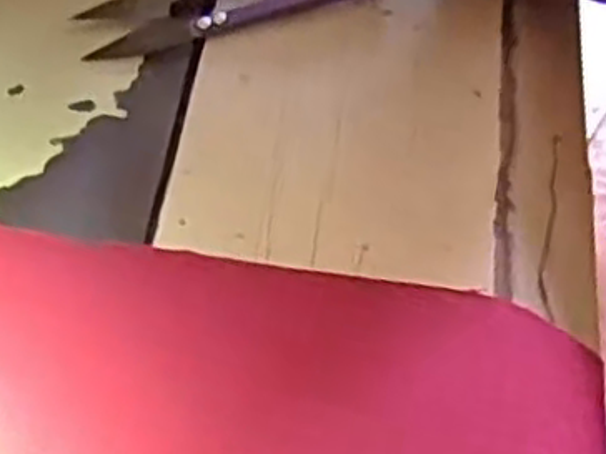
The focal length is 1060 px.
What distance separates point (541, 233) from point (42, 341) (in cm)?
14.3

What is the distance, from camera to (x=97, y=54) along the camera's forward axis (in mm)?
317

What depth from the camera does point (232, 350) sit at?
0.268 m

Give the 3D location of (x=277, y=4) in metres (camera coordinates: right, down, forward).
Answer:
(-0.008, -0.070, 0.328)

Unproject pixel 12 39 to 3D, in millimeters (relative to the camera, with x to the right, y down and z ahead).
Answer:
(-90, -58, 319)

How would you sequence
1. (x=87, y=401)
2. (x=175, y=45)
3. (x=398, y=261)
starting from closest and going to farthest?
(x=87, y=401), (x=398, y=261), (x=175, y=45)

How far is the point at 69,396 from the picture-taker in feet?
0.845

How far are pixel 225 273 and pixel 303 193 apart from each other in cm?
3.5

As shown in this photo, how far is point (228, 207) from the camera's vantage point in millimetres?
291

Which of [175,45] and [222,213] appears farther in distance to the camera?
[175,45]

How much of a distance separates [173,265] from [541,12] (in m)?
0.155

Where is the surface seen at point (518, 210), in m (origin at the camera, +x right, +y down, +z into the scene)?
(0.061, -0.005, 0.305)

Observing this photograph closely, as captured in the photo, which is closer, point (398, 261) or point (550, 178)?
point (398, 261)

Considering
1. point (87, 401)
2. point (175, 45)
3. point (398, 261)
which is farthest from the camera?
point (175, 45)

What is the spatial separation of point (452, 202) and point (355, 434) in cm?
7.4

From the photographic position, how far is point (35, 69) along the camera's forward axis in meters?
0.313

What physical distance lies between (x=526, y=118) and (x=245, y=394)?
4.97 inches

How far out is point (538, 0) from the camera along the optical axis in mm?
347

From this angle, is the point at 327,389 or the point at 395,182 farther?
the point at 395,182

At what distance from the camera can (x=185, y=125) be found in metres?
0.304

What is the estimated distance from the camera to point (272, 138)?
307mm

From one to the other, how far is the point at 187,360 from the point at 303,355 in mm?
29

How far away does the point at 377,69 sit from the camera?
323mm
